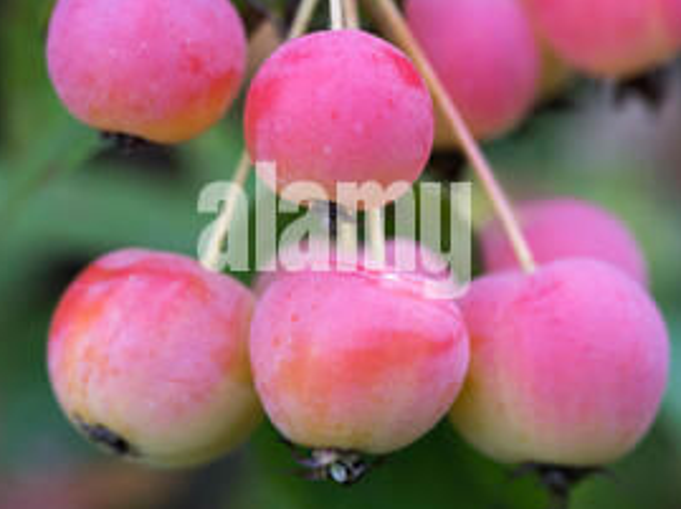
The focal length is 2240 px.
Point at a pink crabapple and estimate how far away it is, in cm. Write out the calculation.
Location: (560, 368)
Edge pixels: (520, 462), (606, 264)
Apparent size = √((606 − 520)² + (462 − 264)²) = 216 px
Actual size ≈ 2.4 cm
Distance = focal length × actual size / apparent size = 2240 × 2.4 / 216 = 24.9 cm
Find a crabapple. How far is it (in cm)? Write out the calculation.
Location: (355, 358)
Edge pixels: (251, 355), (467, 363)
Apparent size = √((467 − 251)² + (363 − 355)²) = 216 px
Actual size ≈ 2.3 cm
Distance = focal length × actual size / apparent size = 2240 × 2.3 / 216 = 23.9 cm
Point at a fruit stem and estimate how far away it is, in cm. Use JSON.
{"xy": [446, 107], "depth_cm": 25.7}
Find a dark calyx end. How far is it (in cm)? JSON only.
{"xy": [332, 464], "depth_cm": 24.0}
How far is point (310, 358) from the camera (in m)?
0.233
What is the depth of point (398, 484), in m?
0.289
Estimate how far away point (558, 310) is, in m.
0.247
